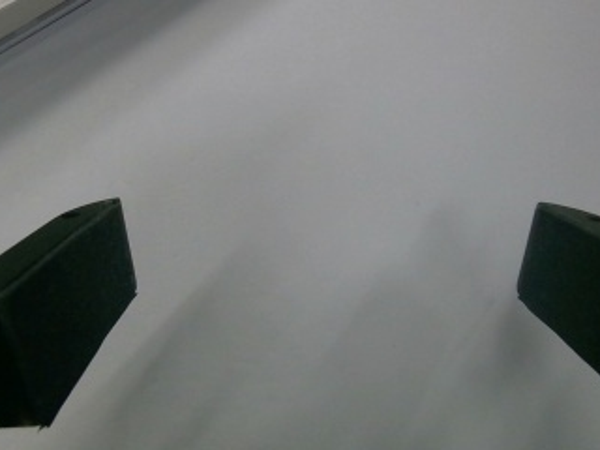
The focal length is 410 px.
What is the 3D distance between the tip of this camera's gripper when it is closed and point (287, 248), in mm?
21

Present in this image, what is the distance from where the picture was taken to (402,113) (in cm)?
15.1

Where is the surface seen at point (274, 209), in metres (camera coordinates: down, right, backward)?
(-0.005, -0.008, -0.133)

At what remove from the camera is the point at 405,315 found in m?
0.117

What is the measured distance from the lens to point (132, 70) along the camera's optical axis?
16.4 centimetres

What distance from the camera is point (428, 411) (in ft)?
0.344

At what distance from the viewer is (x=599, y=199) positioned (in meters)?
0.133

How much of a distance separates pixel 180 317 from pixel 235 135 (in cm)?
6.7

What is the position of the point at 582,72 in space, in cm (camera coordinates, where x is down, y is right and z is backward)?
(-6.0, 11.0, -15.8)

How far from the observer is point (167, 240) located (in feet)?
0.424

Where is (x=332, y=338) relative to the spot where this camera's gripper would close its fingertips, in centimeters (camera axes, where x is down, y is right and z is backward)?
(3.0, 0.0, -0.3)

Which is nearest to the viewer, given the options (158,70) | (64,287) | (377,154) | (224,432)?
(64,287)

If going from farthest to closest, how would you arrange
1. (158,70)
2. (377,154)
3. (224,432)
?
(158,70) > (377,154) > (224,432)

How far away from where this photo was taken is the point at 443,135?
5.73 inches

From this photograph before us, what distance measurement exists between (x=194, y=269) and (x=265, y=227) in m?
0.025

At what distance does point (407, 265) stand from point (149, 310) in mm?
78

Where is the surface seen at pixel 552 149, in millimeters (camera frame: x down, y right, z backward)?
(-27, 88, -142)

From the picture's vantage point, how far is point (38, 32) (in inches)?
6.84

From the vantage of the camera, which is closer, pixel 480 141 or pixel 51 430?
pixel 51 430

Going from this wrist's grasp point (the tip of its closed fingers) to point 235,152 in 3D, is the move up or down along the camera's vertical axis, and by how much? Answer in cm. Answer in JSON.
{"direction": "up", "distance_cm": 2.8}

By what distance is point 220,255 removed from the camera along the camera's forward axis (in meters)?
0.126

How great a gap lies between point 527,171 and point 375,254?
0.062 meters

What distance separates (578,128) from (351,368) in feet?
0.390

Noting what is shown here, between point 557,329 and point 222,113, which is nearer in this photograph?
point 557,329

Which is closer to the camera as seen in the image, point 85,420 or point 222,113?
point 85,420

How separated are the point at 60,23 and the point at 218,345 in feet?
0.523

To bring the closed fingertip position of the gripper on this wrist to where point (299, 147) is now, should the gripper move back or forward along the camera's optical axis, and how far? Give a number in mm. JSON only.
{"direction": "forward", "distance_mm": 33}
